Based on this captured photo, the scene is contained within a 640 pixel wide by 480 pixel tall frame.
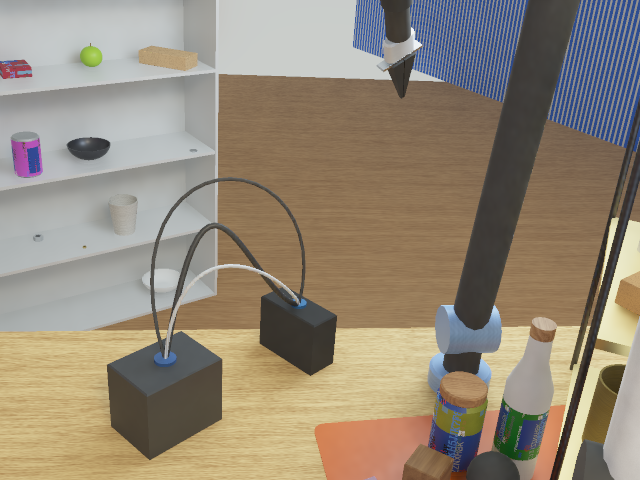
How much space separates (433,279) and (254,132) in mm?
1686

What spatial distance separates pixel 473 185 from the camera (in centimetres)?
366.5

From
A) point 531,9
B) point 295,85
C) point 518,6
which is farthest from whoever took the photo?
point 295,85

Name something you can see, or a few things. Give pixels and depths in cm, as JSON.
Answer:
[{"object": "bottle", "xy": [527, 401], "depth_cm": 95.8}]

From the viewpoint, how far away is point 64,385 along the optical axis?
1140mm

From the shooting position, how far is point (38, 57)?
2168 millimetres

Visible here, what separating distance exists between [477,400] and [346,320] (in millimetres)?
1567

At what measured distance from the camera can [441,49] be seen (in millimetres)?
5316

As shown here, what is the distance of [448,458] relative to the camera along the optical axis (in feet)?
3.225

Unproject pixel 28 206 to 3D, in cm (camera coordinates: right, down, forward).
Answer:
(-88.0, -10.1, 232.9)

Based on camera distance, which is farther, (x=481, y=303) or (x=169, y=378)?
(x=481, y=303)

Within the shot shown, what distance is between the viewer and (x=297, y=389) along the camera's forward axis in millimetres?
1167

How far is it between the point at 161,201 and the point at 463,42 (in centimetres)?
317.6

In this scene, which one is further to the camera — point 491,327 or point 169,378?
point 491,327

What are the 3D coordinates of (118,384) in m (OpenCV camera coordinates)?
(-0.264, 0.189, 1.010)

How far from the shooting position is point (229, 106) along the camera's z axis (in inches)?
177.90

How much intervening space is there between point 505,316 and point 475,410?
169.9cm

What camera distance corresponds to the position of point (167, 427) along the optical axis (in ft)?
3.325
